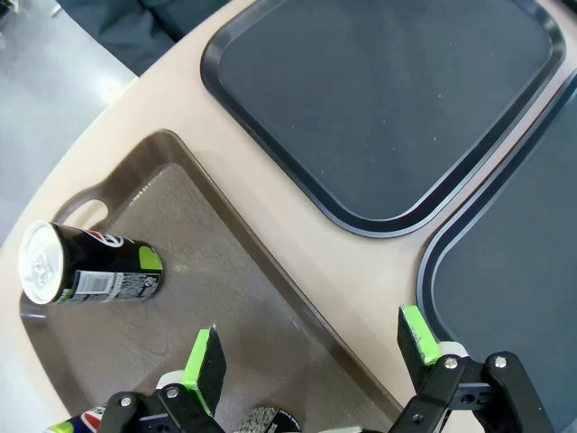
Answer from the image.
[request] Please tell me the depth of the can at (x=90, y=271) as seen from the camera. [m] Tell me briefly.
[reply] In this image, the depth of the can at (x=90, y=271) is roughly 0.177 meters.
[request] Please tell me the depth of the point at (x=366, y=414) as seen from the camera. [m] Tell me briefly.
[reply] In this image, the depth of the point at (x=366, y=414) is roughly 0.226 meters.
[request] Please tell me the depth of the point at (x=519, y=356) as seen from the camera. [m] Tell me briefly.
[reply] In this image, the depth of the point at (x=519, y=356) is roughly 0.212 meters.
